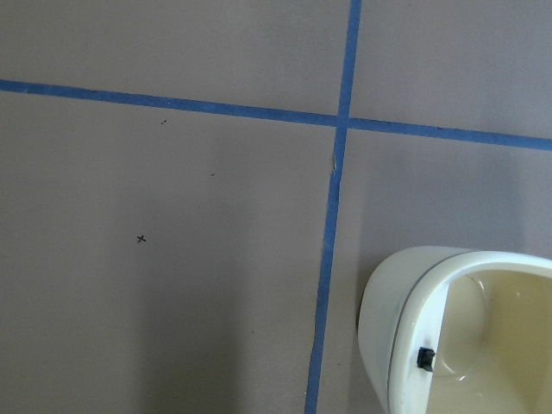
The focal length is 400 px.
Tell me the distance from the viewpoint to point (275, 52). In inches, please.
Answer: About 14.3 in from the camera.
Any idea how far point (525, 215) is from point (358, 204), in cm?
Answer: The distance is about 15.1 cm.
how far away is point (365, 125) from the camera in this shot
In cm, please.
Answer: Estimated at 36.0 cm.
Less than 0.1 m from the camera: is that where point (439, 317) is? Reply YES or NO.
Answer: NO
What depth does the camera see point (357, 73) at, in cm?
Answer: Somewhere near 36.2 cm.
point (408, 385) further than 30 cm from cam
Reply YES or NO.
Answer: NO
